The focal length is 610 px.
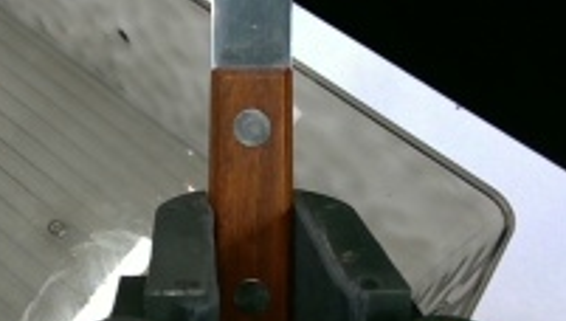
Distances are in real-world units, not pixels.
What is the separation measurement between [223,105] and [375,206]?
16.1cm

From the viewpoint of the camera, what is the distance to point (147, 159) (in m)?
0.269

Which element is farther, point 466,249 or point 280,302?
point 466,249

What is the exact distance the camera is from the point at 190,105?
267 mm

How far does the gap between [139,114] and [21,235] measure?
82 millimetres

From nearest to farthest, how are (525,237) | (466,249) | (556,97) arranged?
(466,249) < (525,237) < (556,97)

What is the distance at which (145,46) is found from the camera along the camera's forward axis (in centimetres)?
26.1

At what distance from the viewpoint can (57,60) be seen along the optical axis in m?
0.286

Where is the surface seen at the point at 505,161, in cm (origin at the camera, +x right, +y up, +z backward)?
(11.4, -0.1, -33.6)

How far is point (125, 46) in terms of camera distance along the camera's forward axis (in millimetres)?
267

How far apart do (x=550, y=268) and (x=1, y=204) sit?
0.820 ft

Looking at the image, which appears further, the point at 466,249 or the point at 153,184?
the point at 153,184

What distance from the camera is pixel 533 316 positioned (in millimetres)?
284

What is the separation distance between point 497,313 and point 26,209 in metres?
0.207

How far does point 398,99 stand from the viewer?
34.3 cm

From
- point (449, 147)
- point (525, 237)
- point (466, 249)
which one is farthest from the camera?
point (449, 147)

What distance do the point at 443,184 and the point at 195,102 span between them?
0.108 m

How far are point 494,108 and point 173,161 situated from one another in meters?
0.531

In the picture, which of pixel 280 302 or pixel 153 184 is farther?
pixel 153 184

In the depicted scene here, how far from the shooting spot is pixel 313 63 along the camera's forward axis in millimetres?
342

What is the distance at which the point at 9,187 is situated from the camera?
24.1 cm

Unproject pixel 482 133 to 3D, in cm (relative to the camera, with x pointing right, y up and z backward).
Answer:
(10.5, 1.4, -34.4)

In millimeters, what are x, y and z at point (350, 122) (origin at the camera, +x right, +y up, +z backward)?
(23, 13, -226)
